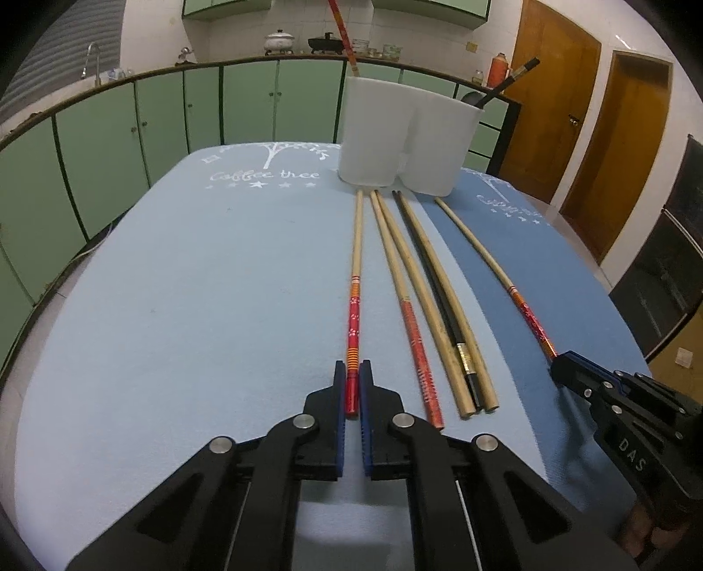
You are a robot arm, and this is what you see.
1. Out of the red-ended chopstick at (357, 254) and the table at (176, 307), which one is the farther away?
red-ended chopstick
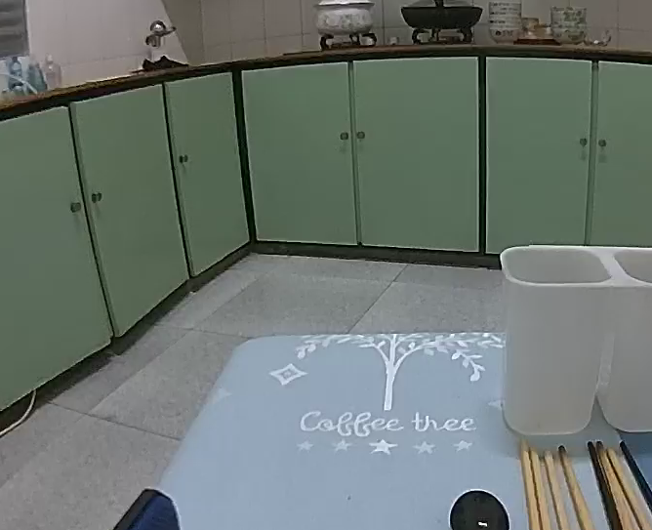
2. Out of point (200, 422) and the white two-compartment utensil holder at (606, 351), which one is the farther away?
point (200, 422)
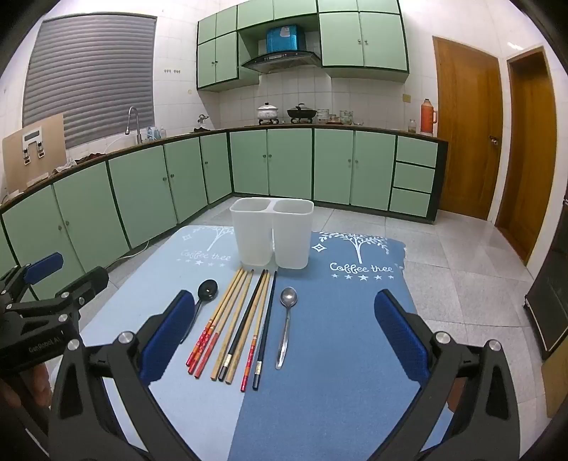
3. Out of the white two-compartment holder at (271, 233) and the darker blue mat at (337, 336), which one is the farther away?
white two-compartment holder
